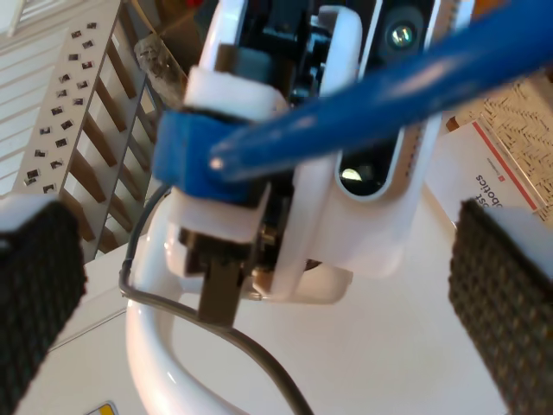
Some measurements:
**If I'm looking through this camera, how far away is the white power strip near x=73, y=78 in feet? Just the number.**
11.0

**camera to the printed paper near x=484, y=169 distance pls
(in feet) Just the number.**
4.7

**Distance, the printed paper near x=484, y=169 to the white power strip near x=73, y=78 in feet? Just the number.**
9.1

**Compute the depth of the surface at x=536, y=141 in camera coordinates. (in feet) Just the number.**
4.3

